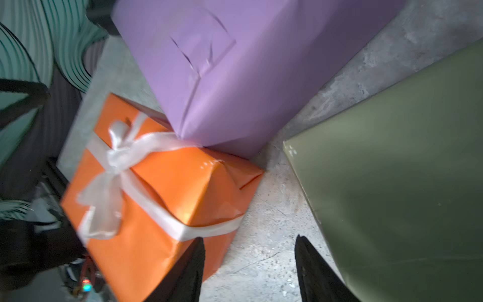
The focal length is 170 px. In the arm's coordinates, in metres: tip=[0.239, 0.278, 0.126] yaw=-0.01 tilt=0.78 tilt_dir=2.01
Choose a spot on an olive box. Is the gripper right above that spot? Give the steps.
Olive box: at (392, 170)
Going straight down, the gripper lands at: (286, 217)
Gap right in the picture ≈ 0.091 m
Gap up in the picture ≈ 0.042 m
Picture right, in the arm's axes = (cos(yaw), sin(yaw)) = (cos(-0.01), sin(-0.01)) = (1.000, -0.010)
Picture up, in the arm's axes = (-sin(yaw), cos(yaw)) = (0.010, 1.000)
Move = gap right × picture right + gap up × picture up = 0.091 × (1.000, -0.010) + 0.042 × (0.010, 1.000) = (0.091, 0.041) m
Goal = tip + move = (0.239, 0.278) + (0.091, 0.041) = (0.330, 0.319) m
Distance to move = √(0.091² + 0.041²) = 0.100 m
Lined up (within 0.02 m)? 0.100 ≥ 0.02, so no
